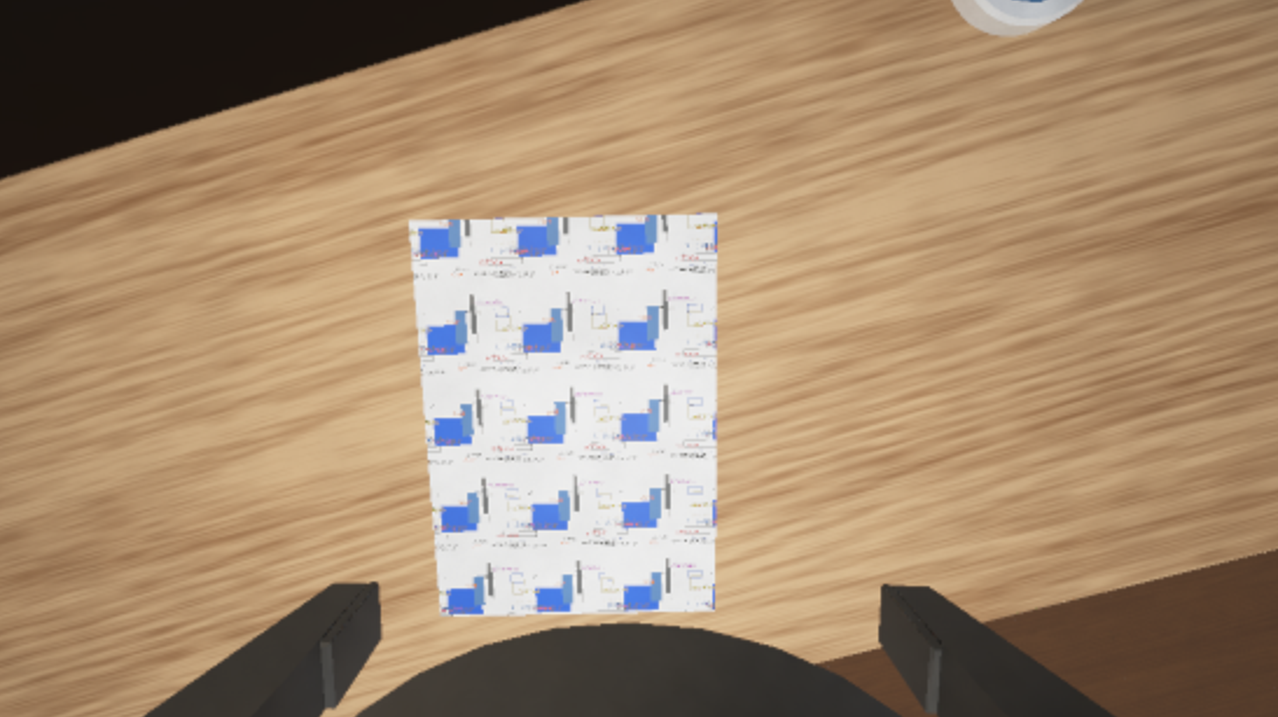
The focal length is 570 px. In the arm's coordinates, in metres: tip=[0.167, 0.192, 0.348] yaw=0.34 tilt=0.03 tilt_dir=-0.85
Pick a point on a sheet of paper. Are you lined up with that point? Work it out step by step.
Sheet of paper: pixel (571, 412)
Going straight down, the gripper lands at: (623, 359)
Gap right in the picture ≈ -0.038 m
Gap up in the picture ≈ -0.039 m
Picture right, in the arm's axes = (cos(yaw), sin(yaw)) = (cos(0.34), sin(0.34)) = (0.943, 0.333)
Picture up, in the arm's axes = (-sin(yaw), cos(yaw)) = (-0.333, 0.943)
Move = gap right × picture right + gap up × picture up = -0.038 × (0.943, 0.333) + (-0.039) × (-0.333, 0.943) = (-0.023, -0.049) m
New position = tip + move = (0.167, 0.192) + (-0.023, -0.049) = (0.144, 0.143) m
Length of the move = √((-0.023)² + (-0.049)²) = 0.054 m
Lined up (within 0.02 m)? 0.054 ≥ 0.02, so no
